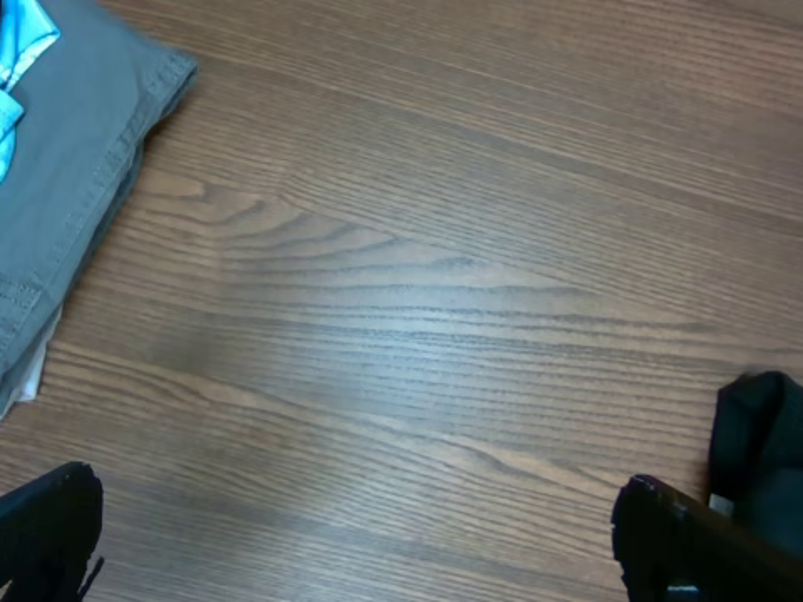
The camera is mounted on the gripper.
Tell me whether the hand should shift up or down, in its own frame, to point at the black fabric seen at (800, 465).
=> down
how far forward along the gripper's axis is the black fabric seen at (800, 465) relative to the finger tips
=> 200 mm
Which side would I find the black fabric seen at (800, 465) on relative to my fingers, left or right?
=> right
